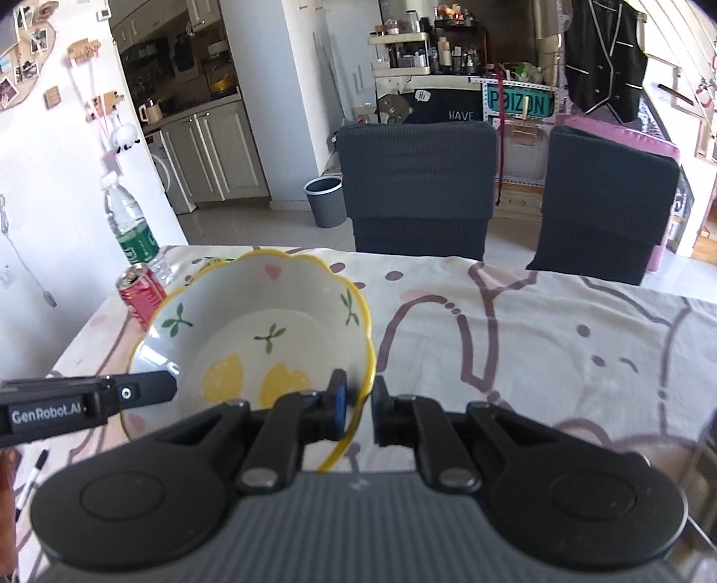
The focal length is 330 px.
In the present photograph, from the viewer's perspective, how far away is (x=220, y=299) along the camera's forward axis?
0.623 feet

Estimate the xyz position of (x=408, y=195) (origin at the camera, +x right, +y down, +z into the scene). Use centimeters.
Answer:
(12.7, -27.7, 81.5)

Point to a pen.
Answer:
[33,475]

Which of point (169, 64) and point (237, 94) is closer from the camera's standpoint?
point (237, 94)

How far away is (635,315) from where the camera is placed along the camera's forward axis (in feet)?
1.112

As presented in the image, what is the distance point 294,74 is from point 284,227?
101.9 centimetres

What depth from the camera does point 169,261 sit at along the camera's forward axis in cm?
59.9

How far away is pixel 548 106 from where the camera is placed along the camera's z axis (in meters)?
1.323

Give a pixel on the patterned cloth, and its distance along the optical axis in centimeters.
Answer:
[560,341], 34.2 centimeters

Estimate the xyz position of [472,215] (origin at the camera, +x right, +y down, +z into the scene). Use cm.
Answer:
(29.8, -23.2, 81.0)

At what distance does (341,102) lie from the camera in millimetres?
2084

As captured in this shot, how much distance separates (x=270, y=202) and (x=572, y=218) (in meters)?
2.094

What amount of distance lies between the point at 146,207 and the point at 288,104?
3.999 feet

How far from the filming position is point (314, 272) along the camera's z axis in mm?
174

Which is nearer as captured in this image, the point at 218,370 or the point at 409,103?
the point at 218,370

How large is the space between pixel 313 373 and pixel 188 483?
115 mm

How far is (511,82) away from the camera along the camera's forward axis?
4.329 feet

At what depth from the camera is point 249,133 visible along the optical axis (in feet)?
6.654

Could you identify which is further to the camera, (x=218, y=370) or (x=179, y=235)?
(x=179, y=235)
